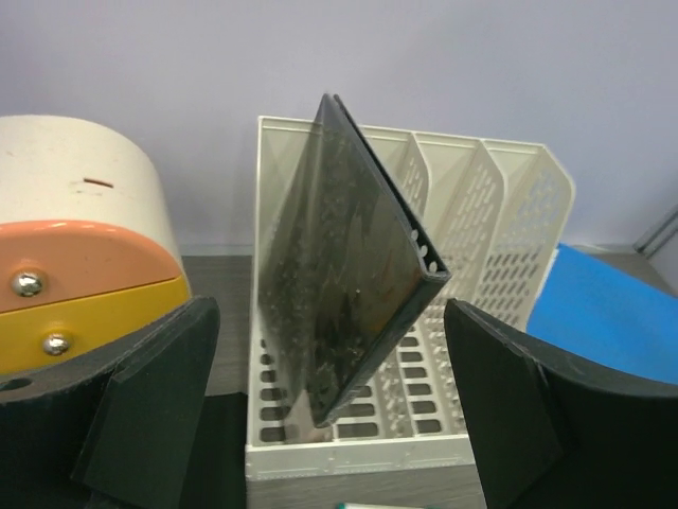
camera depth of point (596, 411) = 6.3 centimeters
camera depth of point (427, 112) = 56.4 centimeters
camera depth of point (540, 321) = 64.7 centimeters
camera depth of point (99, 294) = 35.4 centimeters
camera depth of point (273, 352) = 50.6 centimeters
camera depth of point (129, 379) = 8.6 centimeters
